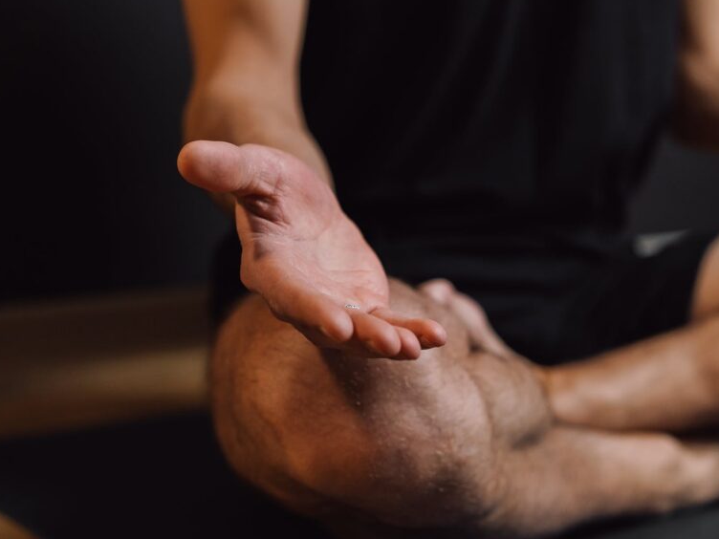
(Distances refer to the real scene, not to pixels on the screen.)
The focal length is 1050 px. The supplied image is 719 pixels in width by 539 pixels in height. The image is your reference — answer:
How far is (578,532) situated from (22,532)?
0.56 meters

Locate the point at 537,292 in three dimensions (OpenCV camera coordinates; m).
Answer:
(0.21, 0.03, 1.21)

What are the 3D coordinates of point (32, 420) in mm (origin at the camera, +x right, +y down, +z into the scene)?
(-503, 234, 1633)

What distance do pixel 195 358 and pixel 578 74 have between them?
1099 mm

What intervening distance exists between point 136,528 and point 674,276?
656 millimetres

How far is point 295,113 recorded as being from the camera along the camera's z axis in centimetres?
98

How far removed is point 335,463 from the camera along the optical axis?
2.43ft

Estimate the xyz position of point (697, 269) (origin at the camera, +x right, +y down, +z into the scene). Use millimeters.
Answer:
(389, 1, 1198)

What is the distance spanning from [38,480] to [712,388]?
0.79m

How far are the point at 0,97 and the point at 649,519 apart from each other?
1.17 metres

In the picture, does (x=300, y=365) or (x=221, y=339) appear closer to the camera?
(x=300, y=365)

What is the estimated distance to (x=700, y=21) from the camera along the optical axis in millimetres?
1491

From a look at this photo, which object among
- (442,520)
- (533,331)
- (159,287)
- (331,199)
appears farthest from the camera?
(159,287)

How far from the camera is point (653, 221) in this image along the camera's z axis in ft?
7.92

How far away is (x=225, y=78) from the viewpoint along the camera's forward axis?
0.98 m

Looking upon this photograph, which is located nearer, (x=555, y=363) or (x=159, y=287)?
(x=555, y=363)

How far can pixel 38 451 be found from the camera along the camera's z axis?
144 cm

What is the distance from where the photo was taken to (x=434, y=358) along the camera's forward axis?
0.74m

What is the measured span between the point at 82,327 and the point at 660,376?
127 centimetres

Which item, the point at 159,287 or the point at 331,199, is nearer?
the point at 331,199

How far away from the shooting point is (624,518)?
3.37ft

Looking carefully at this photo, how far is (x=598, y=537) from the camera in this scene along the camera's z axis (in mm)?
998

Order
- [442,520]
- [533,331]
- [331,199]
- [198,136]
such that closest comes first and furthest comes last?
1. [331,199]
2. [442,520]
3. [198,136]
4. [533,331]
